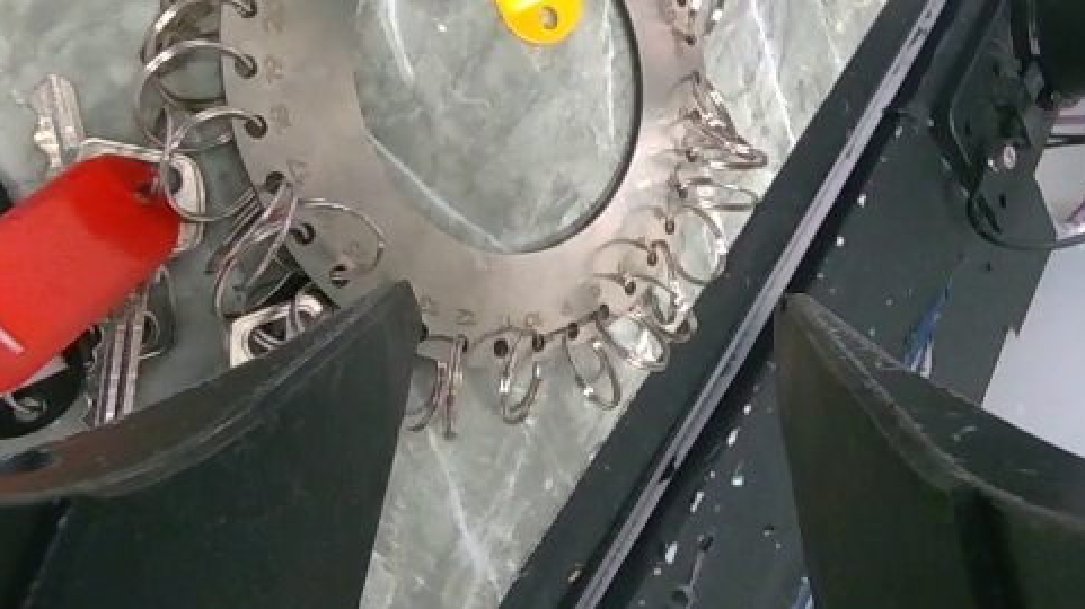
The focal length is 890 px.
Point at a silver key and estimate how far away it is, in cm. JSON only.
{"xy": [55, 98], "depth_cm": 15.4}
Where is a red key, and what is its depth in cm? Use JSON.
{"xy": [71, 253], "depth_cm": 14.4}
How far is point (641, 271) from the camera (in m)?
0.245
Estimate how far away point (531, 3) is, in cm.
22.0
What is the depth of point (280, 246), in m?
0.178
